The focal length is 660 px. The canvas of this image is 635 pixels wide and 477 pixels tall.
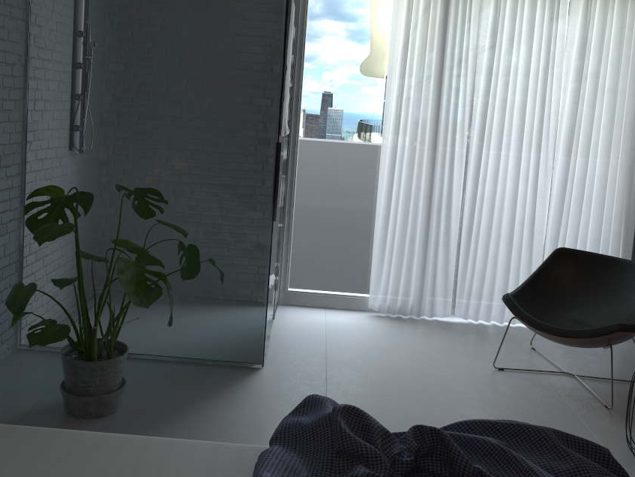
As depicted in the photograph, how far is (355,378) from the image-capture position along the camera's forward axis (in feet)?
12.4

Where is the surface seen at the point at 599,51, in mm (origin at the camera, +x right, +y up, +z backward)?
(1950, 1291, -4517)

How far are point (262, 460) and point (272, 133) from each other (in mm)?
2126

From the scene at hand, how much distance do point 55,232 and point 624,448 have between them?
2743 millimetres

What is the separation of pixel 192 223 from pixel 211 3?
1.20 meters

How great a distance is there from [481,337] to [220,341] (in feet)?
6.13

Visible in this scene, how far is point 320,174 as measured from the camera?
4856mm

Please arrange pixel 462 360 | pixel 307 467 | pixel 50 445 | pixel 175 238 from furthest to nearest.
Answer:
pixel 462 360, pixel 175 238, pixel 50 445, pixel 307 467

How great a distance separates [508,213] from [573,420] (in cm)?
170

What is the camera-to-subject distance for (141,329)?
3.78m

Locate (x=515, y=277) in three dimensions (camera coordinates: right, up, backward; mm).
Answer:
(1426, -273, -4866)

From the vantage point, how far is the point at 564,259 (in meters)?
4.33

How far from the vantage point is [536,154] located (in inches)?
184

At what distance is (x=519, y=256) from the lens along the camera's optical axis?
4.82 metres

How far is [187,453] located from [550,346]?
10.5ft

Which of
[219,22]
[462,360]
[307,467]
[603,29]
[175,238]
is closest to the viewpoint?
[307,467]

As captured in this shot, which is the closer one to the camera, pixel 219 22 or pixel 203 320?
pixel 219 22

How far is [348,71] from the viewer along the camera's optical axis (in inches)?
185

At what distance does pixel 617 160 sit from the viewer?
468cm

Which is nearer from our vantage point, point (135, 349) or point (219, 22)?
point (219, 22)

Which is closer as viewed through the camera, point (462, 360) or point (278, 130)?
point (278, 130)

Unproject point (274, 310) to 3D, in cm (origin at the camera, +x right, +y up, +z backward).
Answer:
(-30, -50, -468)

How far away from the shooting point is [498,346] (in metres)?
4.49
